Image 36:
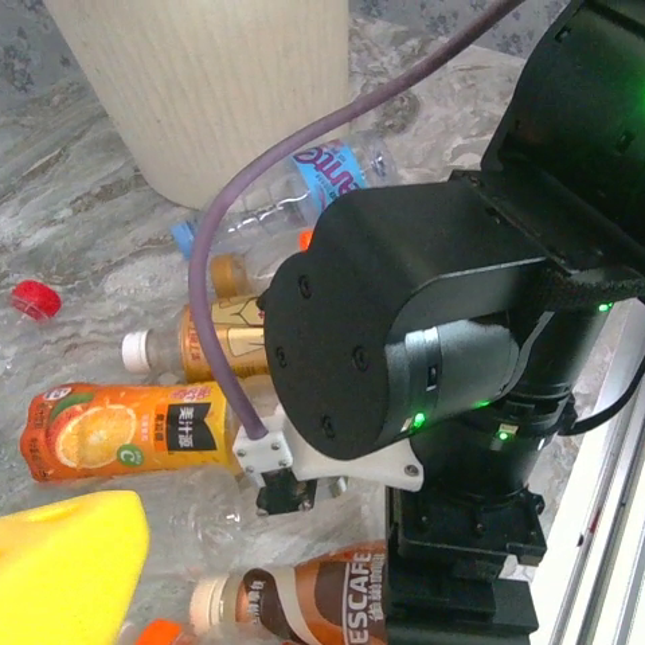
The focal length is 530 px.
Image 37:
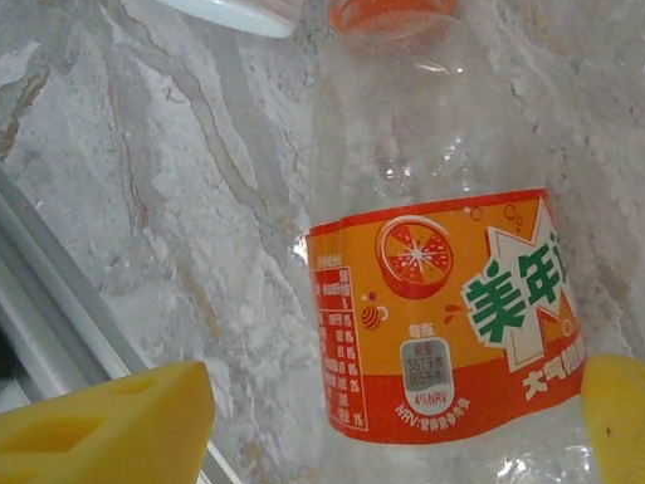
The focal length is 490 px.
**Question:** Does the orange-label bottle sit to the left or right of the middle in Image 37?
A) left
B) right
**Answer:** B) right

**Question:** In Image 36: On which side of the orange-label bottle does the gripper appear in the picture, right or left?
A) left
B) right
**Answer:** B) right

